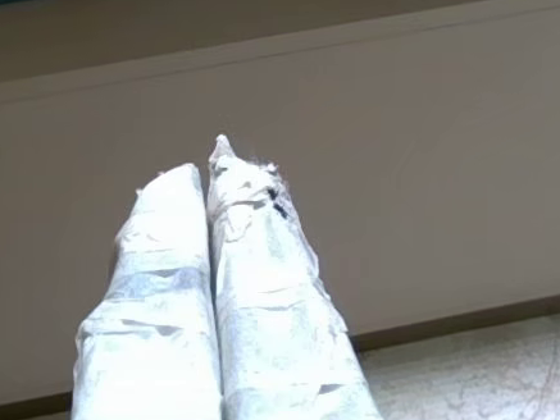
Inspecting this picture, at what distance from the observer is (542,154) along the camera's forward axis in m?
0.676

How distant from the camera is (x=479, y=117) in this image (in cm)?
62.4

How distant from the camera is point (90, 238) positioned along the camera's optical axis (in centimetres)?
58.8

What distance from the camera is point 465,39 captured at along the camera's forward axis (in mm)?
568

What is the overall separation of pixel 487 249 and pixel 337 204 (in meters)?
0.170

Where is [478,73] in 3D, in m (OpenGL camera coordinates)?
(0.131, 0.092, -0.594)

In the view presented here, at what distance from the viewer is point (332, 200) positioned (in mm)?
639

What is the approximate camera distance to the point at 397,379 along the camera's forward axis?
2.637 ft

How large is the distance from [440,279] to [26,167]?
15.43 inches

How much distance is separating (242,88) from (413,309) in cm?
32.7

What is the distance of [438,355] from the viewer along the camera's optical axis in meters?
0.824

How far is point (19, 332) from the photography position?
64.2cm

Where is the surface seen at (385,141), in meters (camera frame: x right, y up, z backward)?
(0.071, 0.048, -0.613)

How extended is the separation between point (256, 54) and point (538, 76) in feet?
0.695

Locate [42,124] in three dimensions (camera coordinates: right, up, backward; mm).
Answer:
(-150, 54, -506)

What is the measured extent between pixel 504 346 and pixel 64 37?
53.3cm

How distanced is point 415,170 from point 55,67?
286 mm

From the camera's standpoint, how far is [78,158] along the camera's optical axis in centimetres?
53.3
